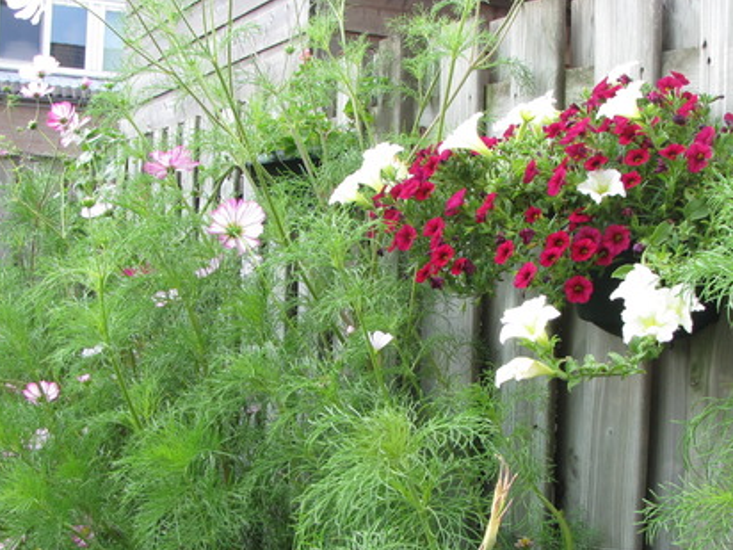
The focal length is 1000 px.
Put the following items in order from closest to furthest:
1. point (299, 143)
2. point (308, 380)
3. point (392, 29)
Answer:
point (308, 380), point (299, 143), point (392, 29)

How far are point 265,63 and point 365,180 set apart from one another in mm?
1573

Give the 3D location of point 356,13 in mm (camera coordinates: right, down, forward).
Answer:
(-31, -835, 3266)

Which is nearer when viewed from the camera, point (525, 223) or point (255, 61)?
point (525, 223)

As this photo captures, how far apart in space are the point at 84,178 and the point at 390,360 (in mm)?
1509

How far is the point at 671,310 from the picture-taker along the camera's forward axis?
61.6 inches

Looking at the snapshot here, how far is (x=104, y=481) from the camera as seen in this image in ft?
8.02

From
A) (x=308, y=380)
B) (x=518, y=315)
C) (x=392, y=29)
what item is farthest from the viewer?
(x=392, y=29)

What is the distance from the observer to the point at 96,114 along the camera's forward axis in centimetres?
344

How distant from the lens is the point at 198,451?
203 centimetres

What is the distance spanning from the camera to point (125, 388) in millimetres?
2215

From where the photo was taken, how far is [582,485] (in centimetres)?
215

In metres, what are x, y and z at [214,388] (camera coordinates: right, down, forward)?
(-0.35, 0.26, 2.28)

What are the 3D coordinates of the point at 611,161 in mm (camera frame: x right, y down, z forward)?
(420, -195, 1733)

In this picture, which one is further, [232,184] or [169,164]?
[232,184]

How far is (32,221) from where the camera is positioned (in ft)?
12.0

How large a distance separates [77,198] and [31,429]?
137 cm

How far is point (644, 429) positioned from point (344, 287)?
0.71m

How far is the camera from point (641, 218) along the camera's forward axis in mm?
1766

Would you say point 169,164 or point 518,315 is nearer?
point 518,315

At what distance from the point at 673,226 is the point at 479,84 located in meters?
0.97

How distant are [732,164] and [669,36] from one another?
1.60ft

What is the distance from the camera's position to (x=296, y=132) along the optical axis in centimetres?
260
